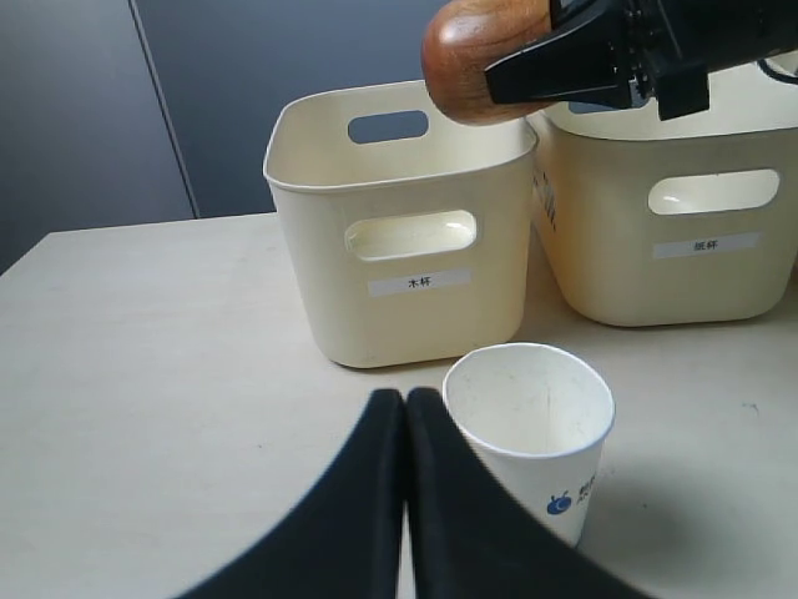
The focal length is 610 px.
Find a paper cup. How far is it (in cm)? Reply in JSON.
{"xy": [530, 431], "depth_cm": 32.4}
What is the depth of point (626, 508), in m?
0.335
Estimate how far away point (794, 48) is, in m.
0.274
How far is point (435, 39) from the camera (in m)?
0.320
